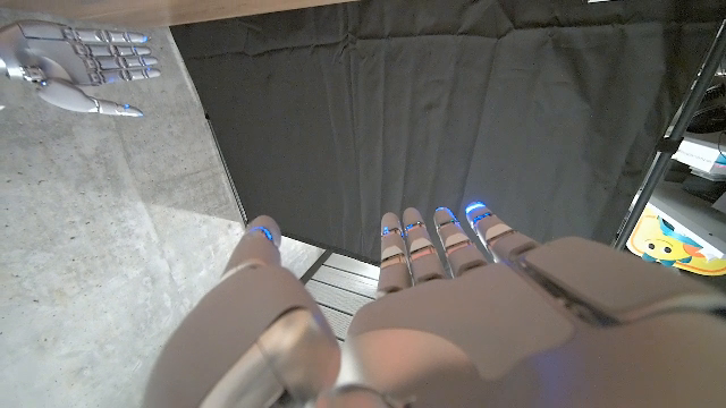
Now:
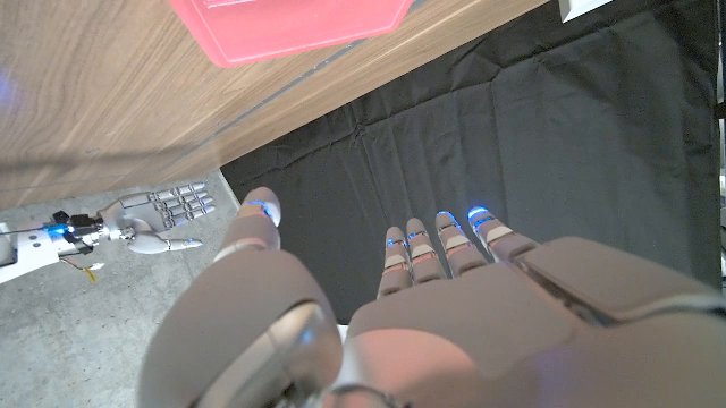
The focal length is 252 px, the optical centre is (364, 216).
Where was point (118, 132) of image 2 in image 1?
out of view
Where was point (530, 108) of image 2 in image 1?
[523, 83]
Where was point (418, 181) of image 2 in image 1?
[396, 122]
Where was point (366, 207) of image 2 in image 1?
[338, 132]
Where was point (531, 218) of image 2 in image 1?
[485, 189]
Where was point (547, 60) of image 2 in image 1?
[556, 38]
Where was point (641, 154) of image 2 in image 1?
[590, 161]
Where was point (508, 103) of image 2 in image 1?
[506, 70]
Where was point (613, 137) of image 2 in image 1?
[577, 138]
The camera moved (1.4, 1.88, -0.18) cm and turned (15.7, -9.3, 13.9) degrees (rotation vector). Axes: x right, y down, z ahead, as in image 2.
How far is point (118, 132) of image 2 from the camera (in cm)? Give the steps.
Match in image 1: out of view, so can't triangulate
Estimated depth ≈ 45.3 cm
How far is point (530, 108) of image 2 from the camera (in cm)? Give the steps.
Match in image 1: (523, 83)
Lens distortion: small, but non-square pixels can throw off triangulation
Estimated depth ≈ 62.1 cm
